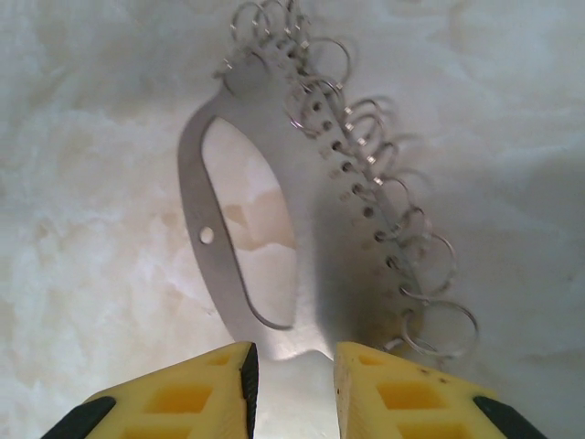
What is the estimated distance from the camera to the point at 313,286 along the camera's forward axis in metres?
0.140

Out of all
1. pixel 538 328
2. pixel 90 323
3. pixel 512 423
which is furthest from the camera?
pixel 90 323

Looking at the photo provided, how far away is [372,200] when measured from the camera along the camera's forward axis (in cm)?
13.7

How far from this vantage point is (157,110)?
191mm

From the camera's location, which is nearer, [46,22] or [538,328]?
[538,328]

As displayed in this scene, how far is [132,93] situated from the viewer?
0.202 meters

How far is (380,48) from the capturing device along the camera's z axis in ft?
0.484

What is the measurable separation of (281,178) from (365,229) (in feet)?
0.140

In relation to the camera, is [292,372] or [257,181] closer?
[292,372]

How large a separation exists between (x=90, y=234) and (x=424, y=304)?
0.565 feet

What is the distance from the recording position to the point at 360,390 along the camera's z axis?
66 millimetres

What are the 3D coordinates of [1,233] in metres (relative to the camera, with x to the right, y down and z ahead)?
(-0.186, 0.007, 0.227)

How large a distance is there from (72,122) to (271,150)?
5.61 inches

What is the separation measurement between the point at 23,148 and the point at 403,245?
0.813ft

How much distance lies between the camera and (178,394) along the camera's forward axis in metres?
0.071

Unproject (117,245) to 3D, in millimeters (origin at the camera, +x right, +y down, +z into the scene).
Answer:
(-91, 11, 185)

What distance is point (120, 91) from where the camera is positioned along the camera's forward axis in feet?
0.677
